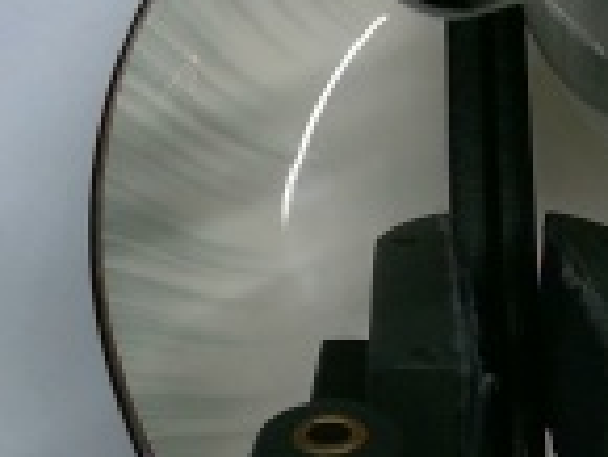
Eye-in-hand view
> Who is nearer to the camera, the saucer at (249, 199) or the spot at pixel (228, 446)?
The spot at pixel (228, 446).
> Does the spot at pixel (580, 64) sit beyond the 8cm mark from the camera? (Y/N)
Y.
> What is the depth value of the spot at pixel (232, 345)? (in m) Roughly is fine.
Approximately 0.13m.
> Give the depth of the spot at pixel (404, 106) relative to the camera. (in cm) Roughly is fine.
Approximately 15cm.
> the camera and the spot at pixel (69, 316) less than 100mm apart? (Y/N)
N.
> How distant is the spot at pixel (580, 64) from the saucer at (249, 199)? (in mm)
Approximately 59mm.
